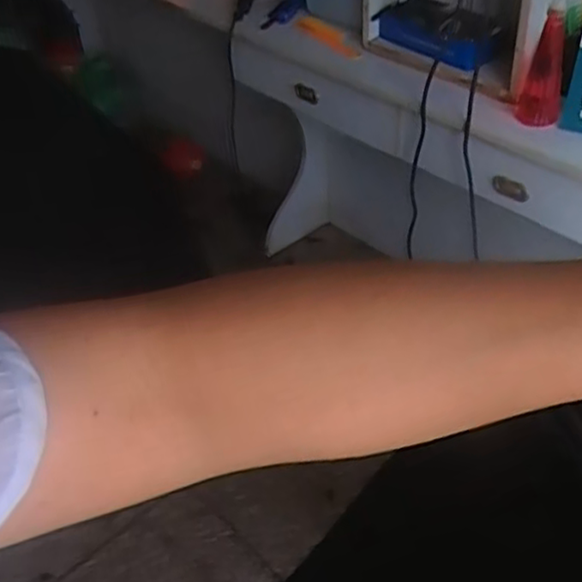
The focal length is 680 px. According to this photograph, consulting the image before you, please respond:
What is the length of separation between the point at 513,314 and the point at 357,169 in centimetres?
150.2

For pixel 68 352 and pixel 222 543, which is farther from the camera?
pixel 222 543

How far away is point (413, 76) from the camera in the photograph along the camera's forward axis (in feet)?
4.372

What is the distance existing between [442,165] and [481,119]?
0.142 metres

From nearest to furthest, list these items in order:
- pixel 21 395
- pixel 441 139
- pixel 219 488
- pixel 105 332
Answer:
pixel 21 395 < pixel 105 332 < pixel 441 139 < pixel 219 488

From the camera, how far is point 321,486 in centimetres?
145.6

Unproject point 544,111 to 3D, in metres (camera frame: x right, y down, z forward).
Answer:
(0.433, -0.306, 1.140)

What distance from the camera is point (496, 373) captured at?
0.223 m

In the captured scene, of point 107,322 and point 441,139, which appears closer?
point 107,322

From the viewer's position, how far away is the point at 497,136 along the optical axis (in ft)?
3.872

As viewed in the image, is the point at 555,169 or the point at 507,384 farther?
the point at 555,169

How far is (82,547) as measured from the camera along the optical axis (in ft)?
4.689

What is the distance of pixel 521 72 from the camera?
46.27 inches

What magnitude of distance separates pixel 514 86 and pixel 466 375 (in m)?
1.107

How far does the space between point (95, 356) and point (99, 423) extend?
0.075 ft

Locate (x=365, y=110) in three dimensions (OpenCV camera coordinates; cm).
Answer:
(16.7, -40.4, 150.9)

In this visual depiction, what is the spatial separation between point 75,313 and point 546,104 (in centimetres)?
107.1

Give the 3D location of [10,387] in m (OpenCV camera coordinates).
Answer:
(-0.086, 0.029, 0.213)

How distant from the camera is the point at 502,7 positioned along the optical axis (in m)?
1.259

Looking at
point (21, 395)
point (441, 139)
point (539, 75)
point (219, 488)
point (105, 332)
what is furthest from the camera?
point (219, 488)

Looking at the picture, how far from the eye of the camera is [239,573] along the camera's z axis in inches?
51.69

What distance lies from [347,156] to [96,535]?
3.370 ft

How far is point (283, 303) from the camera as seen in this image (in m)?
0.244
